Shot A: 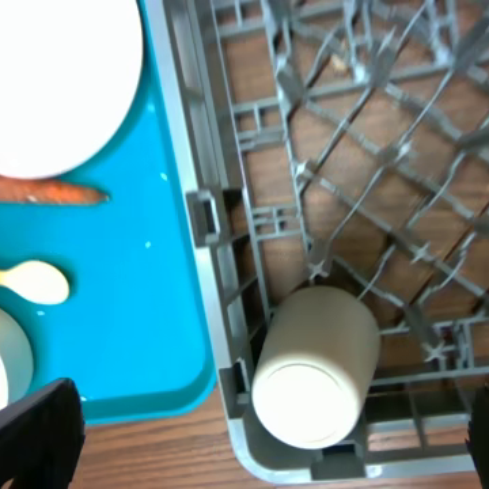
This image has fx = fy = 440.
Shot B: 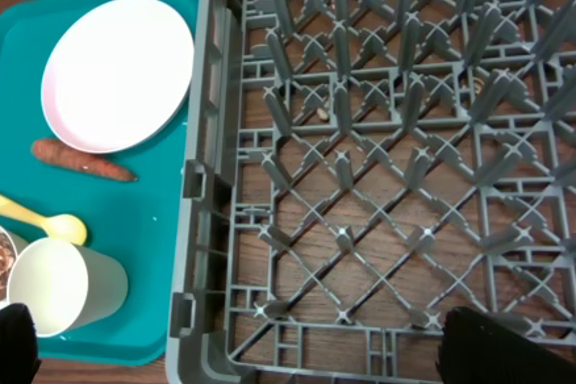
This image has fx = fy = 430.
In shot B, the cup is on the left.
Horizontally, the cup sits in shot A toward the right.
